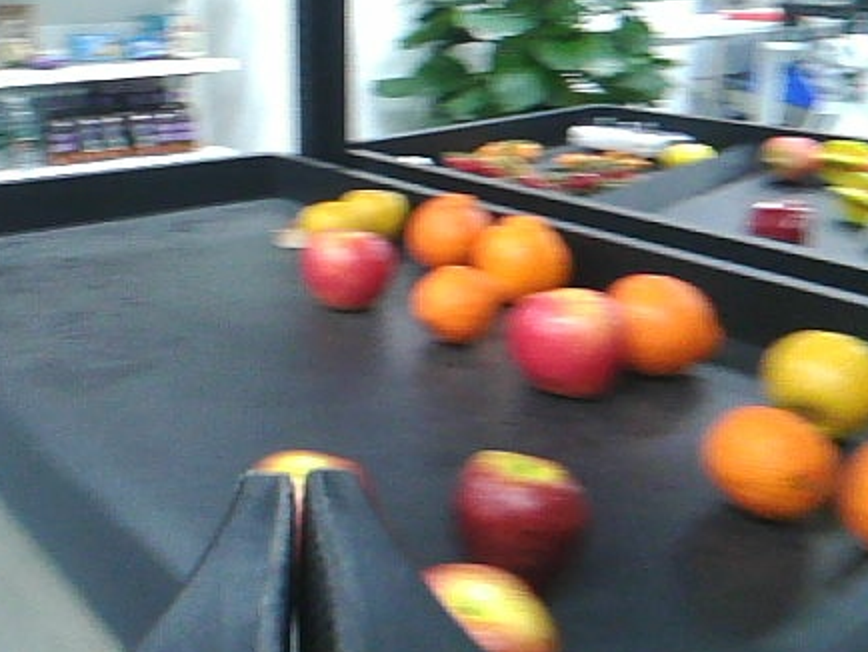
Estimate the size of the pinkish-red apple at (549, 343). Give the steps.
Actual size ~ 9.4 cm
Edge pixels: (507, 343), (621, 343)
Size in pixels = 621 - 507 = 114 px
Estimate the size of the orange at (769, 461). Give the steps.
Actual size ~ 7.2 cm
Edge pixels: (732, 500), (809, 422)
Size in pixels = sqrt((809 - 732)**2 + (500 - 422)**2) = 110 px
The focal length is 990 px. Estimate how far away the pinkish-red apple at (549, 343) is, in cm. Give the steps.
Depth = focal length * actual size / size in pixels = 990 * 9.4 / 114 = 81.6 cm
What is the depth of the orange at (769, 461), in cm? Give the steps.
Depth = focal length * actual size / size in pixels = 990 * 7.2 / 110 = 64.8 cm
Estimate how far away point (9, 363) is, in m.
0.934
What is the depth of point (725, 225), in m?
1.413
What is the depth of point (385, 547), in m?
0.095
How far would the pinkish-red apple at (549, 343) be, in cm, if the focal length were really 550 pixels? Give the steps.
Depth = focal length * actual size / size in pixels = 550 * 9.4 / 114 = 45.4 cm
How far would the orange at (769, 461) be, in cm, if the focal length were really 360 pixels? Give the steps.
Depth = focal length * actual size / size in pixels = 360 * 7.2 / 110 = 23.6 cm
